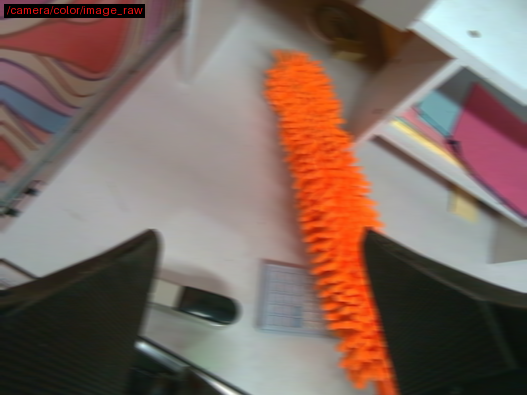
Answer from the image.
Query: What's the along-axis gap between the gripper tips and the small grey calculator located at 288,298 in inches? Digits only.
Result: 3.0
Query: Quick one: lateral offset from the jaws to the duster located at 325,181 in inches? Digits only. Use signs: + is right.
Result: 2.9
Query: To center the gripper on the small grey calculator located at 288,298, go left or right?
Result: right
